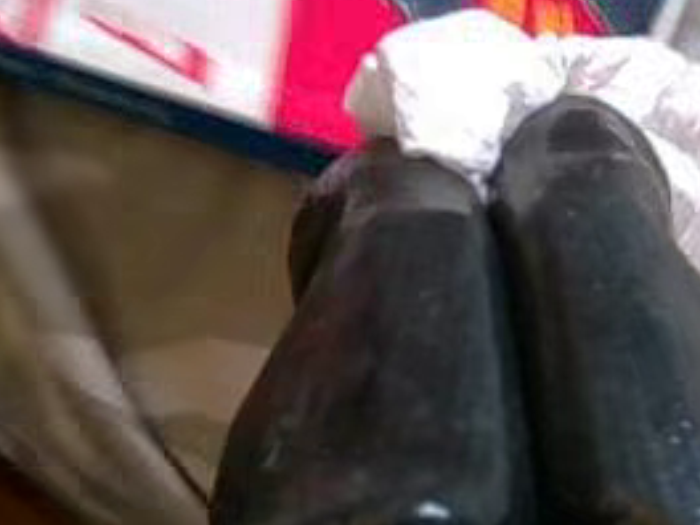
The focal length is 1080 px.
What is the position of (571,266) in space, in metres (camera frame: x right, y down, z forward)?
(0.014, 0.000, 0.065)

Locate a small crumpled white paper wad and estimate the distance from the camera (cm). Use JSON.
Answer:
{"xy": [526, 80], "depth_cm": 9.6}

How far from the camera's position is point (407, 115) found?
0.280ft

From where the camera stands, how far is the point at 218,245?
18.0 centimetres

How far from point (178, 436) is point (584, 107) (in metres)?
0.120

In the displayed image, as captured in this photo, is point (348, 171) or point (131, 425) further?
point (131, 425)

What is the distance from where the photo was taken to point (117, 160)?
0.610 ft

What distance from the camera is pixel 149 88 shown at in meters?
0.171

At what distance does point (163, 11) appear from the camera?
0.569 ft

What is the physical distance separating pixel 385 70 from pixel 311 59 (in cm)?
7.5

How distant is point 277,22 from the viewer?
167mm

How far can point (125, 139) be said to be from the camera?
7.27 inches

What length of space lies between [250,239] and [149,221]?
0.064ft

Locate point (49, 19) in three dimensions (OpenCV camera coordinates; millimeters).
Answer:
(-49, -40, 179)

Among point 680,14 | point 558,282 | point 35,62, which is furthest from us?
point 35,62

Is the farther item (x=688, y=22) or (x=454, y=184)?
(x=688, y=22)

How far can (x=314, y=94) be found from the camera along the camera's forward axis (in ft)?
0.527

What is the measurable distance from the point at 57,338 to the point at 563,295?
15.0 cm
